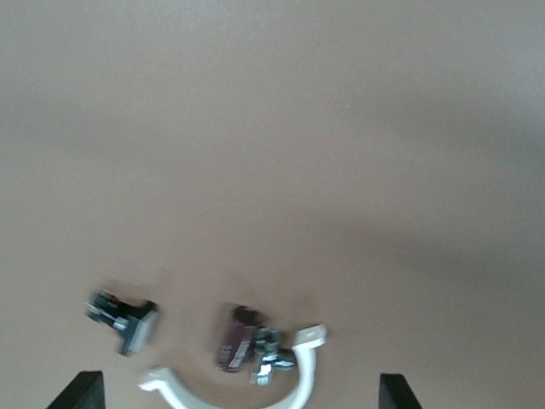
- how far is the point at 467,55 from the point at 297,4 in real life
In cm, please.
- 13 cm
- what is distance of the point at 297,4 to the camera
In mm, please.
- 356 mm
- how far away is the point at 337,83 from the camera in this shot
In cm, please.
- 37 cm
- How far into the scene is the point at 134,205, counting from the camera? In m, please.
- 0.43 m
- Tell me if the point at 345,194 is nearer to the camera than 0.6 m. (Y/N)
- Y
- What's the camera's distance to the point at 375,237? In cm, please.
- 41 cm
